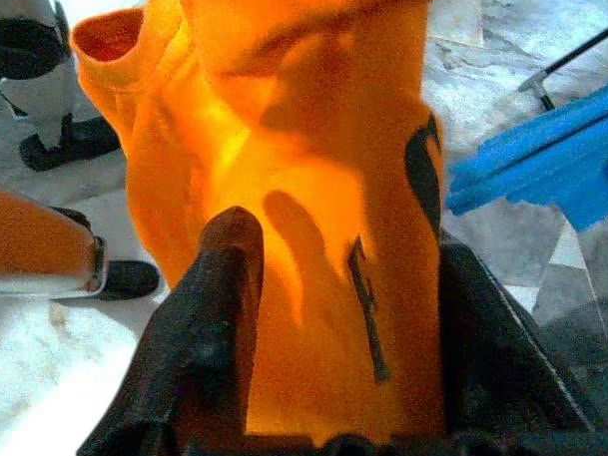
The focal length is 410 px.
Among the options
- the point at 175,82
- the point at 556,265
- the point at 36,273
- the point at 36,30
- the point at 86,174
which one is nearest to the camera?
the point at 175,82

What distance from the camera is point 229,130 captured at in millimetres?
142

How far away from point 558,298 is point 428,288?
0.97 metres

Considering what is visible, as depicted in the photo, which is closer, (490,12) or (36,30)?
(36,30)

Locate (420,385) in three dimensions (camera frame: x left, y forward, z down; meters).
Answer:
(-0.019, 0.066, 0.025)

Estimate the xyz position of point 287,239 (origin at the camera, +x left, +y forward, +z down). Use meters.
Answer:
(0.005, 0.128, 0.004)

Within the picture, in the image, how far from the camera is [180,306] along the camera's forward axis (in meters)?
0.07

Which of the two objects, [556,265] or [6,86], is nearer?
[6,86]

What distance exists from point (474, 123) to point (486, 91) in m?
0.09

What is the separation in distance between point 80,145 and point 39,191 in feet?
0.34

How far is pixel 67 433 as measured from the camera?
0.60 m

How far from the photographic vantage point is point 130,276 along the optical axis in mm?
635

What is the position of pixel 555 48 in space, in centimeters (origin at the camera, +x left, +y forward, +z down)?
(-63.2, 101.3, -45.2)

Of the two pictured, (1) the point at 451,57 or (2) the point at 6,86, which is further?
(1) the point at 451,57

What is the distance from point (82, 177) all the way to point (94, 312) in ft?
0.76

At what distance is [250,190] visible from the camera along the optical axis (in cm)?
14.0

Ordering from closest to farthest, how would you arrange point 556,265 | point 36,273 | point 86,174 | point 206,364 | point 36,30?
1. point 206,364
2. point 36,273
3. point 36,30
4. point 86,174
5. point 556,265

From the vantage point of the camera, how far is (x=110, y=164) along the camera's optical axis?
69.9cm

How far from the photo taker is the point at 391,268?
68 mm

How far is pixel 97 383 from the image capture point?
0.63m

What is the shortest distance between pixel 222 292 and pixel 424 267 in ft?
0.11

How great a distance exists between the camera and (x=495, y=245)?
0.86 meters

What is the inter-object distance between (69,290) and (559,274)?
3.059 ft
